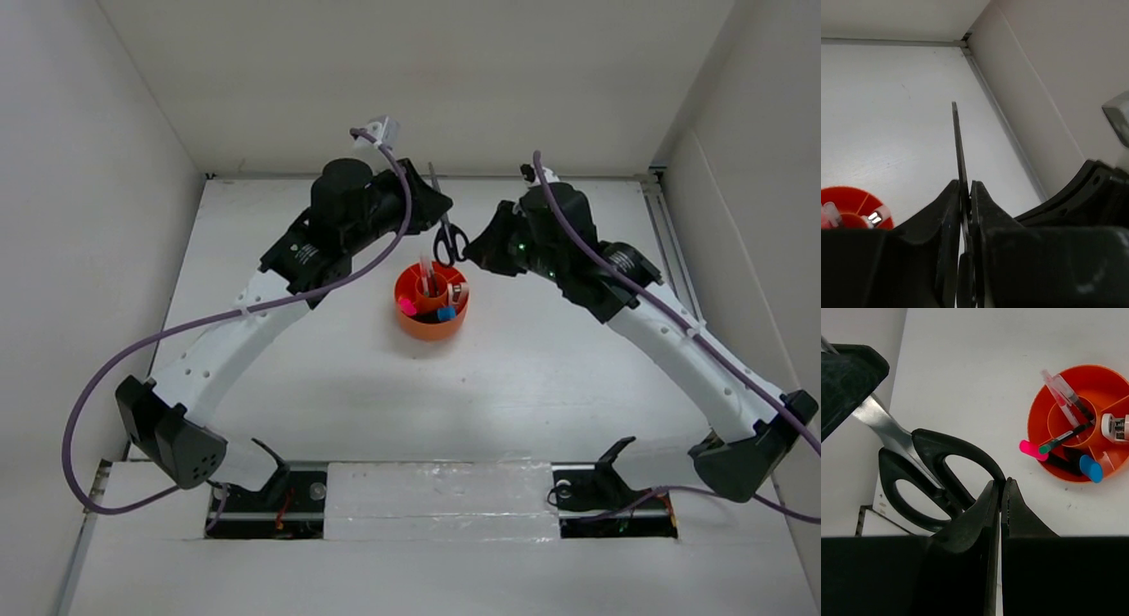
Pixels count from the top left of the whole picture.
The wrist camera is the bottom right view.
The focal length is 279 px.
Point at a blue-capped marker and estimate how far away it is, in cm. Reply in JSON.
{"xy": [1091, 468], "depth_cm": 31.2}
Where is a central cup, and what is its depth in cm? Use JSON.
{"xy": [1065, 401], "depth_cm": 32.0}
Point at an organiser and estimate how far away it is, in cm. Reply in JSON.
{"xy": [1118, 384], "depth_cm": 34.8}
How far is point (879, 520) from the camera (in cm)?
72.4
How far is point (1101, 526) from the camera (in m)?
0.414
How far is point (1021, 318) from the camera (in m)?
0.517
